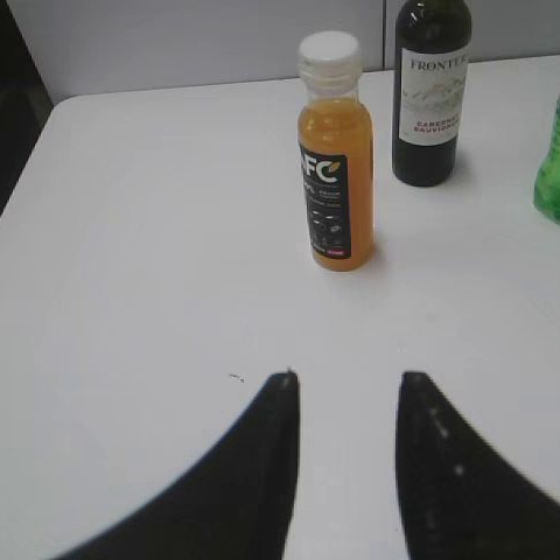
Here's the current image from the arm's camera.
the white cap distance from viewpoint: 34.1 centimeters.
lateral and vertical TCP move to the white cap: 0.7 centimeters to the left, 6.2 centimeters up.
